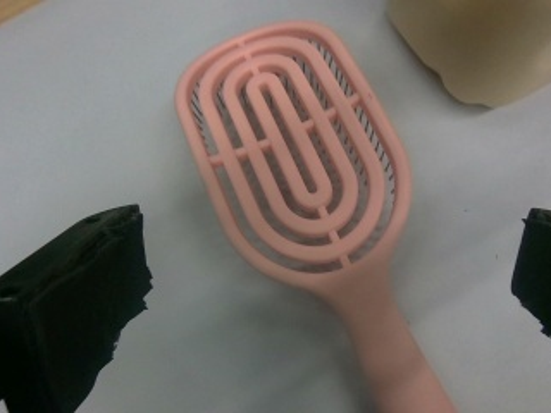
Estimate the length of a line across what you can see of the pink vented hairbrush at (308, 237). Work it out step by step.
True size ≈ 6.1 cm
Opposite edges: (250, 261), (409, 198)
Size in pixels = √((409 - 250)² + (261 - 198)²) = 171 px
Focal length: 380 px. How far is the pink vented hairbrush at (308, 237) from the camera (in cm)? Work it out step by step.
Distance = focal length × true size / size in pixels = 380 × 6.1 / 171 = 13.6 cm
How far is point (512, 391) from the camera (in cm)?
14.2
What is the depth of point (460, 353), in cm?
14.7
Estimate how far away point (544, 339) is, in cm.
14.5
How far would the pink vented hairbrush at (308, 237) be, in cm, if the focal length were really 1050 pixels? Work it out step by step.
Distance = focal length × true size / size in pixels = 1050 × 6.1 / 171 = 37.5 cm
